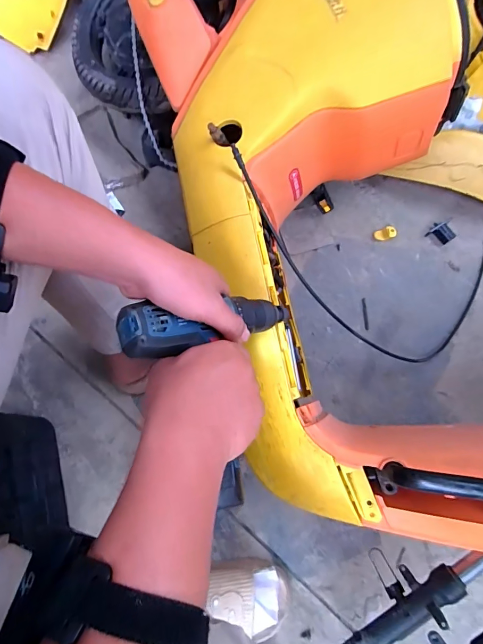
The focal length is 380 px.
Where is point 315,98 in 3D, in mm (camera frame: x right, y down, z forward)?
(100, -302, 516)

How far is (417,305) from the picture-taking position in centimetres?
72.8

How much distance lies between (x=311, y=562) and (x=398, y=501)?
309 mm

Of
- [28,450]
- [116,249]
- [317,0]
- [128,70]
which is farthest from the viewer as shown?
[128,70]

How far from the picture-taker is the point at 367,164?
0.618 m

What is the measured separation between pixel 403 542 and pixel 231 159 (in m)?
0.658

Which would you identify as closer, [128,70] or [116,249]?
[116,249]

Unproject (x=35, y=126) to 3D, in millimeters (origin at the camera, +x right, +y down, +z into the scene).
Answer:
(-175, -166, 325)

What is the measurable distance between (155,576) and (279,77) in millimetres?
566

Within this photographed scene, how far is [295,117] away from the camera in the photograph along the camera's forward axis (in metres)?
0.521

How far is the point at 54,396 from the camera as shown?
2.314 feet

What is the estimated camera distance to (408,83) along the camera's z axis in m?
0.506

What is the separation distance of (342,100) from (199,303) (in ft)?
1.265

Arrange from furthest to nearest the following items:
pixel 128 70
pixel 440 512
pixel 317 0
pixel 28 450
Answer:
1. pixel 128 70
2. pixel 28 450
3. pixel 317 0
4. pixel 440 512

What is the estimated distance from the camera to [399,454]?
1.294 feet

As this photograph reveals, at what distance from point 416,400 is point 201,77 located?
64.1cm

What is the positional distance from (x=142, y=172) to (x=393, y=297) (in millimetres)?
571

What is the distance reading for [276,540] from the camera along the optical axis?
2.092 feet

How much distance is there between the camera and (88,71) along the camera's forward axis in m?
0.722

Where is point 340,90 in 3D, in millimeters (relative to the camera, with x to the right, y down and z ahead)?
(134, -312, 514)

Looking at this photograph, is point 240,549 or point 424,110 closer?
point 424,110

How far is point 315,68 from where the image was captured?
509mm

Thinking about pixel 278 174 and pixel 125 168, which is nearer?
pixel 278 174
